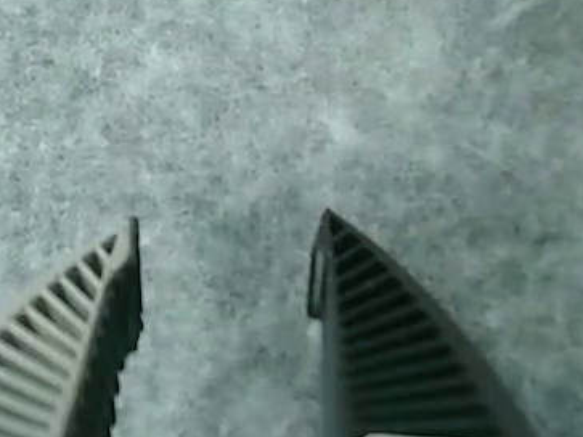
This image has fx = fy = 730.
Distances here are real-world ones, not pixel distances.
Going straight from the spot at pixel x=254, y=336 to the spot at pixel x=511, y=381 covers four centimetres.
The distance between the lens and the spot at pixel x=537, y=219 is thirteen centimetres.
The estimated depth of the spot at pixel x=254, y=336 from the camera is thirteen centimetres.
Measured from the camera, the spot at pixel x=65, y=190 is thirteen centimetres away.
The segment joining the spot at pixel x=140, y=87 and the spot at pixel x=564, y=261 has a length of eight centimetres.
From where the picture was taken, the spot at pixel x=140, y=87 is about fourteen centimetres away.
